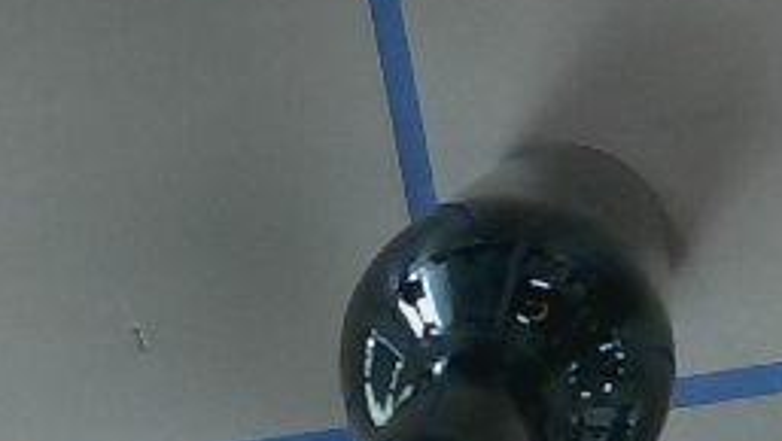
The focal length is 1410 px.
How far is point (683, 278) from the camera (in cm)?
44.3
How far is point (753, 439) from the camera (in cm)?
44.6
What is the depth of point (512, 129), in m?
0.444
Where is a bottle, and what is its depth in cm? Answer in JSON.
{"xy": [506, 339], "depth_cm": 27.4}
